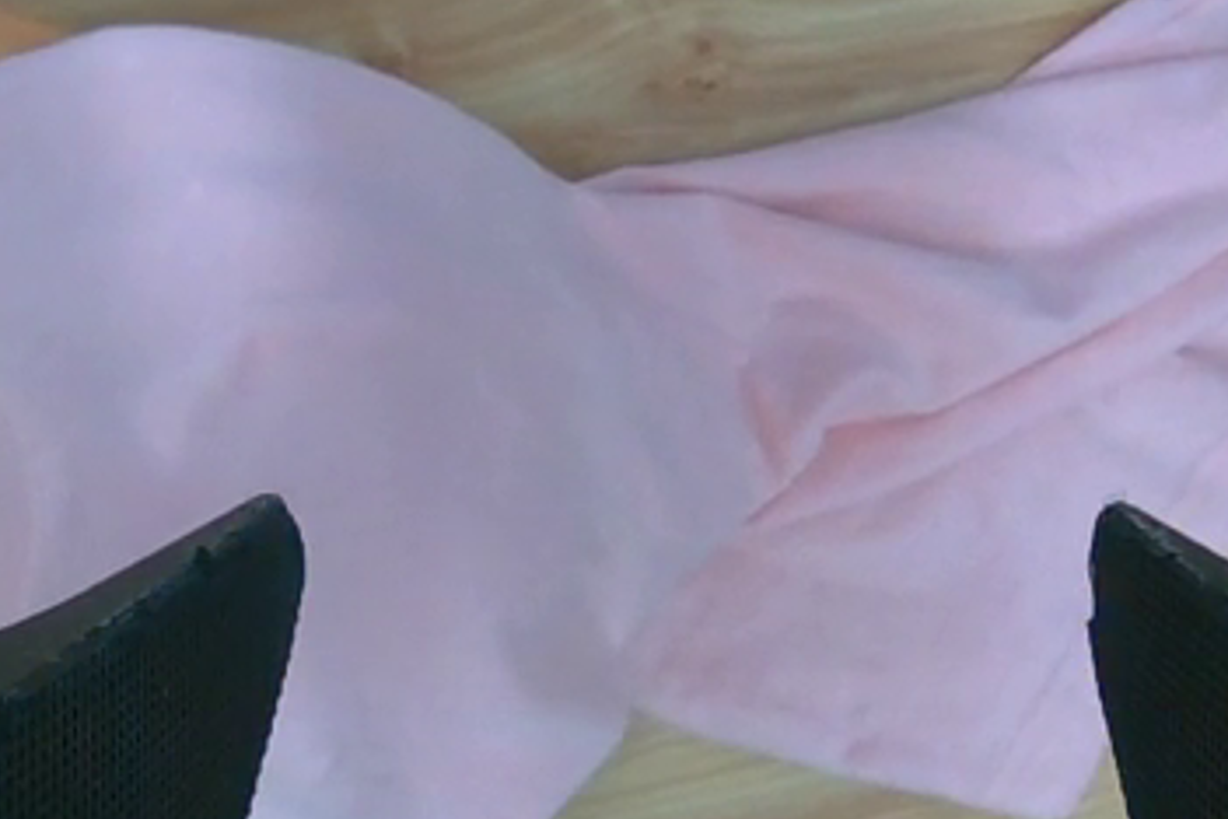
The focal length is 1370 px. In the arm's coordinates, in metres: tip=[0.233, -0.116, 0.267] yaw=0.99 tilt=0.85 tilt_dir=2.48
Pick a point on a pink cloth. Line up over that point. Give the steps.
Pink cloth: at (22, 243)
Spot straight below the gripper: (616, 412)
Error right in the image ≈ -0.106 m
Error up in the image ≈ 0.037 m
Image right, in the arm's axes = (cos(yaw), sin(yaw)) = (cos(0.99), sin(0.99)) = (0.549, 0.836)
Image up, in the arm's axes = (-sin(yaw), cos(yaw)) = (-0.836, 0.549)
Move = error right × image right + error up × image up = -0.106 × (0.549, 0.836) + 0.037 × (-0.836, 0.549) = (-0.089, -0.068) m
New position = tip + move = (0.233, -0.116) + (-0.089, -0.068) = (0.144, -0.184) m
Distance to move = √((-0.089)² + (-0.068)²) = 0.112 m
Lined up already (within 0.02 m)? 0.112 ≥ 0.02, so no
